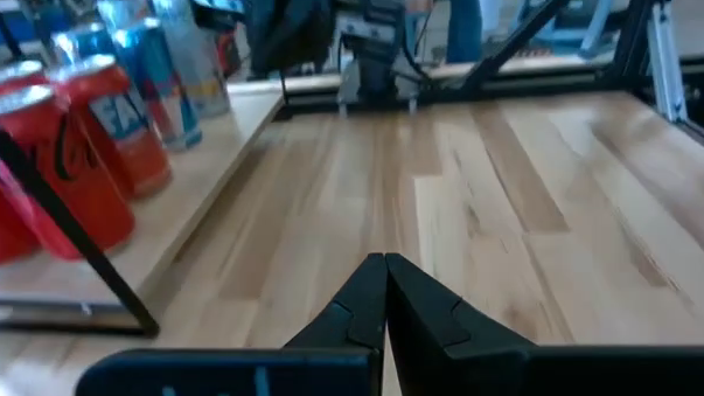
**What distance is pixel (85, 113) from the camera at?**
Approx. 0.310 m.

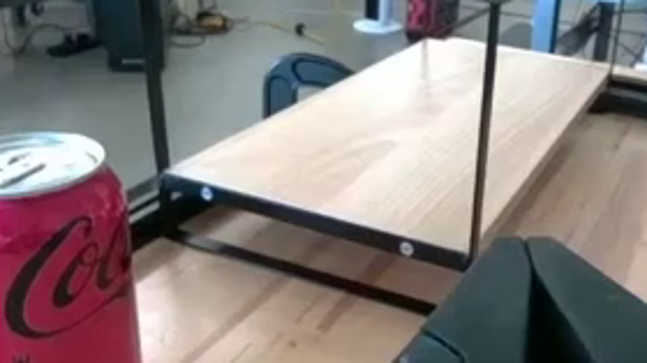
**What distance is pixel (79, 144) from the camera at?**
Approx. 0.307 m.

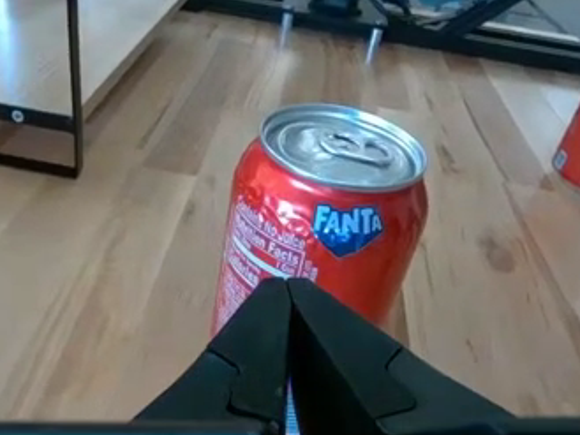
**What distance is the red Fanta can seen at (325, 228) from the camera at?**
Approx. 0.168 m.

